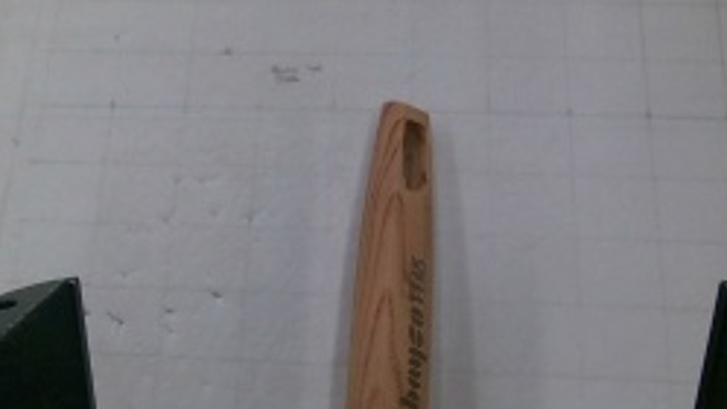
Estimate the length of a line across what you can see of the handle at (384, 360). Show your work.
True size: about 2.1 cm
Endpoints: (349, 359), (430, 363)
Apparent size = sqrt((430 - 349)^2 + (363 - 359)^2) = 81 px
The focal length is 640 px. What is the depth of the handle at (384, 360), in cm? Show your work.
Depth = focal length * true size / apparent size = 640 * 2.1 / 81 = 16.6 cm
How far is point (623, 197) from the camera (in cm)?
18.6
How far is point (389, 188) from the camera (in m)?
0.171
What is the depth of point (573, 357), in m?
0.176
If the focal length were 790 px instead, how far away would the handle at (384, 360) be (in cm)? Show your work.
Depth = focal length * true size / apparent size = 790 * 2.1 / 81 = 20.5 cm
